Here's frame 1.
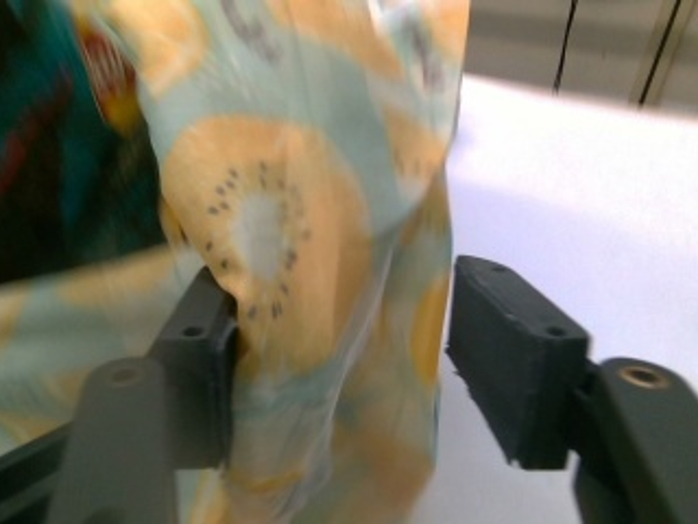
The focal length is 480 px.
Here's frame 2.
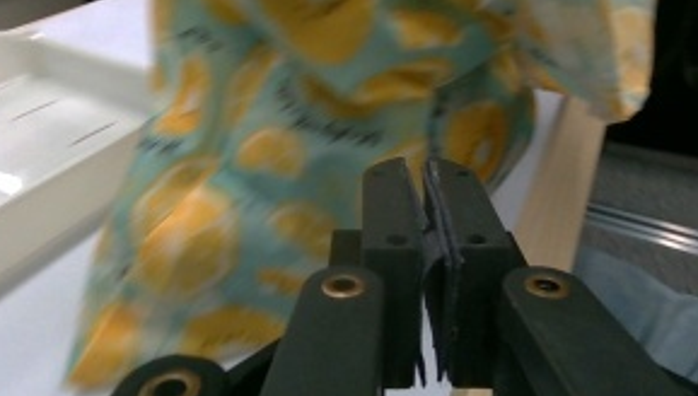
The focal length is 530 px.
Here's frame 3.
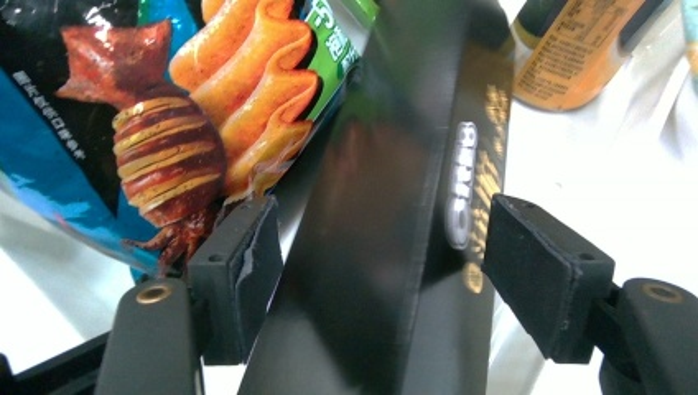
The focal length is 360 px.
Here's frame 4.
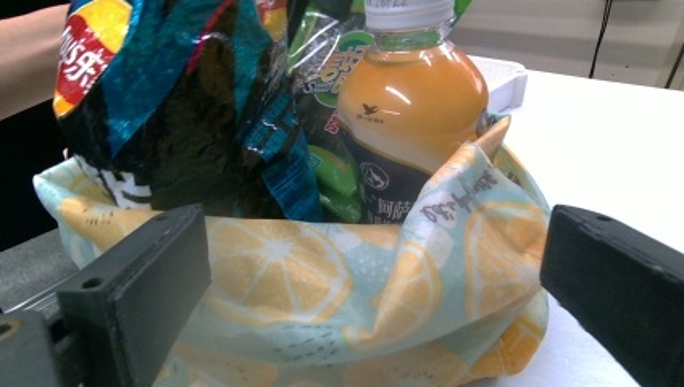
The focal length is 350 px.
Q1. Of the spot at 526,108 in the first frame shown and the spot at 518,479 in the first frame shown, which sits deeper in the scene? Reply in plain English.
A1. The spot at 526,108 in the first frame shown is the more distant one.

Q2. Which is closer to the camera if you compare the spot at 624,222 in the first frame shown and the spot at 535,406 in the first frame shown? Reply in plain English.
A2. Going with the spot at 535,406 in the first frame shown.

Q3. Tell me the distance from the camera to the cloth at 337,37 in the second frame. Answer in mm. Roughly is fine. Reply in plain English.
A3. Depth: 162 millimetres.

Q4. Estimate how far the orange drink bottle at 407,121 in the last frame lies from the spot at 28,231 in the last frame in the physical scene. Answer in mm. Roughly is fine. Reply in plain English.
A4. Somewhere around 1855 millimetres.

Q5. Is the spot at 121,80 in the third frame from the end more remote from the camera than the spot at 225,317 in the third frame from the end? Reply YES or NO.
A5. YES

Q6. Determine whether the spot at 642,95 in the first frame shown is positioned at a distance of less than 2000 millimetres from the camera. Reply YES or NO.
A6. YES

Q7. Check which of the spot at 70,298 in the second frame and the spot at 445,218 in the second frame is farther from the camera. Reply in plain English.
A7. The spot at 70,298 in the second frame, I'd say.

